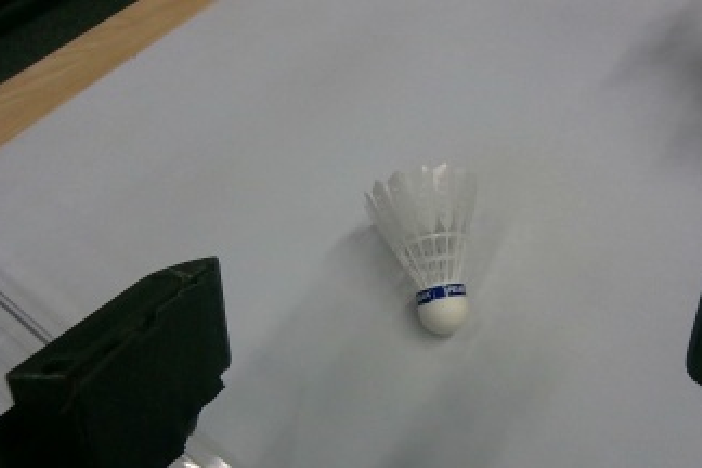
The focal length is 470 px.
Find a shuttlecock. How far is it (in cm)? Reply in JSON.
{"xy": [432, 254], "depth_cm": 23.4}
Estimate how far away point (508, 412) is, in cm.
22.8
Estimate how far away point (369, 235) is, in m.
0.282
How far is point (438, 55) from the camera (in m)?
0.367
